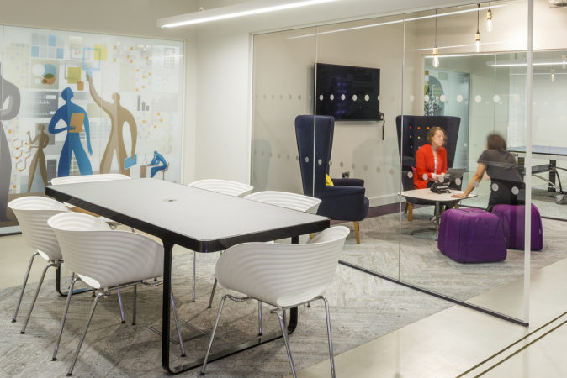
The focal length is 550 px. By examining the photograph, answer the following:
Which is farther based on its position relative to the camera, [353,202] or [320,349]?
[353,202]

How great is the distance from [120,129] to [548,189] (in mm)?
6223

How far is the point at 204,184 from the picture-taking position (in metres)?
5.43

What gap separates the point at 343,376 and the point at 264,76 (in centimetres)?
419

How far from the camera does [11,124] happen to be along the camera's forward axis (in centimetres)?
668

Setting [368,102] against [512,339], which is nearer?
[512,339]

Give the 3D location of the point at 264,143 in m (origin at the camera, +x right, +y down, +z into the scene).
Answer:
(-0.23, -0.56, 6.68)

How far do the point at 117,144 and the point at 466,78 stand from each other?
4835 millimetres

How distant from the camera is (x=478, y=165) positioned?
4.47m

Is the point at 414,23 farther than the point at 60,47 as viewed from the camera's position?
No

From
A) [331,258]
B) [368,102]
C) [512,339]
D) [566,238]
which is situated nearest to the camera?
[331,258]

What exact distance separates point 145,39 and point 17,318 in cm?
456

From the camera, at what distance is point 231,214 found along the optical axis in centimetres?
373

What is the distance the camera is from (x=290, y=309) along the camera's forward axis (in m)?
4.05

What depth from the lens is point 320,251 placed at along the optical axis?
9.96ft

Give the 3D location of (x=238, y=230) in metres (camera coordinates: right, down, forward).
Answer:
(-0.26, 0.24, 3.22)

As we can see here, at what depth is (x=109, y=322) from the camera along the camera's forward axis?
4.09 meters

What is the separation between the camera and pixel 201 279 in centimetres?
503

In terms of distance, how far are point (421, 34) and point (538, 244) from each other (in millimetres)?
2999

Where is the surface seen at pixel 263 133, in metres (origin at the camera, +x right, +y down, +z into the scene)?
(-0.24, -0.67, 6.67)

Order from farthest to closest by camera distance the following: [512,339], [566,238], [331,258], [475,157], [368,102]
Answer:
[566,238], [368,102], [475,157], [512,339], [331,258]

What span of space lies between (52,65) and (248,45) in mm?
2415

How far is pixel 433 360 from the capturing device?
3.43 metres
